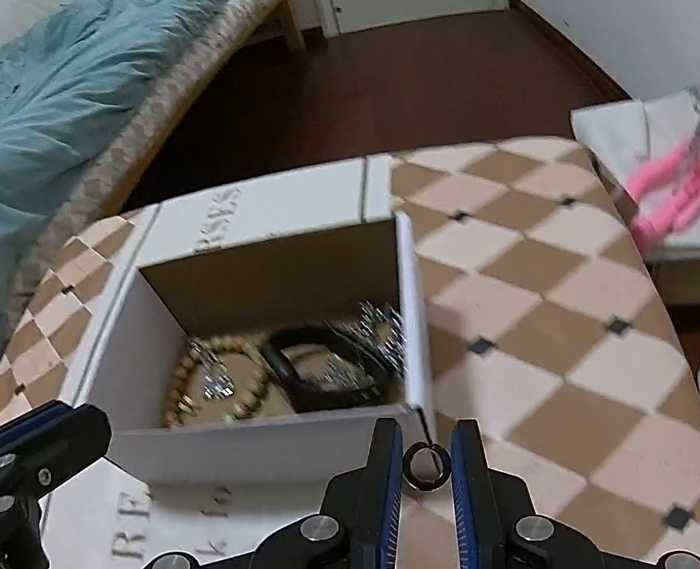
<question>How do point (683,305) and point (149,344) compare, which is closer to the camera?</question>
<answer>Point (149,344)</answer>
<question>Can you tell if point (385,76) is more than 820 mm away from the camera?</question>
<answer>Yes</answer>
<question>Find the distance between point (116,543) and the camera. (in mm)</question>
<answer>238 mm</answer>
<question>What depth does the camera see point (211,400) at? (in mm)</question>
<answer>291 mm</answer>
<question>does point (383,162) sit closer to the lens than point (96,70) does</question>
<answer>Yes</answer>
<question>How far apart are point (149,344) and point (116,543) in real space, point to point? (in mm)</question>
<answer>127 mm</answer>
